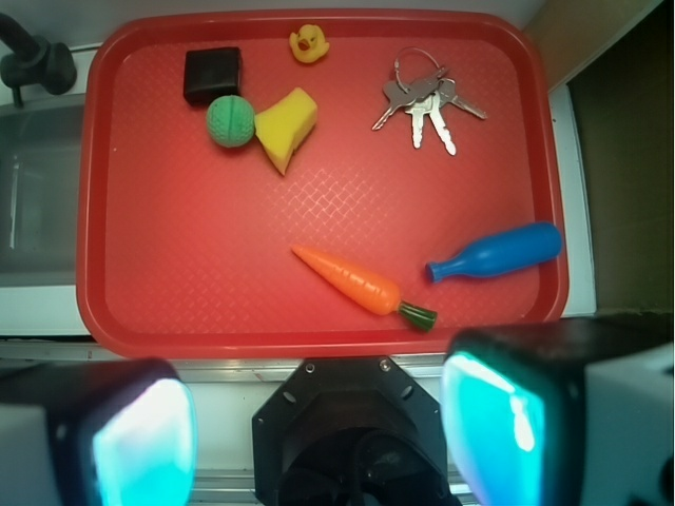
The width of the rubber duck at pixel x=309, y=43 is 0.034 m.
The width of the green ball at pixel x=231, y=118 is 0.040 m.
Between the rubber duck at pixel x=309, y=43 and the toy carrot at pixel x=358, y=286, the distance is 0.232 m.
distance from the red tray at pixel x=317, y=317 to the yellow sponge at pixel x=286, y=127 is roughly 0.171 m
The Euclidean distance from the green ball at pixel x=231, y=118 to the blue bottle at pixel x=495, y=254 measures 0.255 m.
